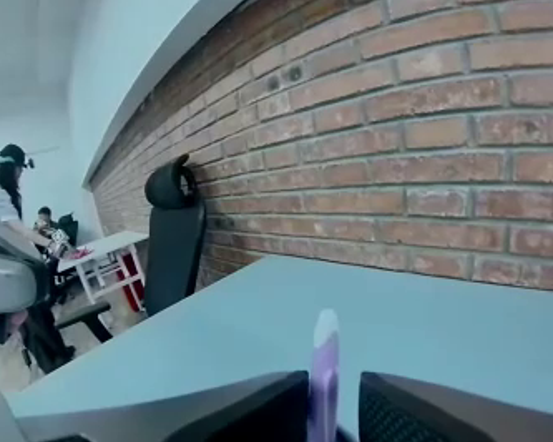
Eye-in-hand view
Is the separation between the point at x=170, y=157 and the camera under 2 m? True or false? true
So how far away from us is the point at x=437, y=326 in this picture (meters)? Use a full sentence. From the viewpoint of this photo, the point at x=437, y=326 is 0.271 m away.
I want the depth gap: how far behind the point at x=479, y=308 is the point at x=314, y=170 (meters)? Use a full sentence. The distance from the camera to the point at x=314, y=170 exceeds that to the point at x=479, y=308 by 0.265 m.
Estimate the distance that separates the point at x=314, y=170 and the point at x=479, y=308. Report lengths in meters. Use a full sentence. The Euclidean distance from the point at x=314, y=170 to the point at x=479, y=308 measures 0.410 m.
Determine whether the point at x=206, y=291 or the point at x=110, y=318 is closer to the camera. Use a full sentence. Looking at the point at x=206, y=291 and the point at x=110, y=318, the camera sits closer to the point at x=206, y=291.
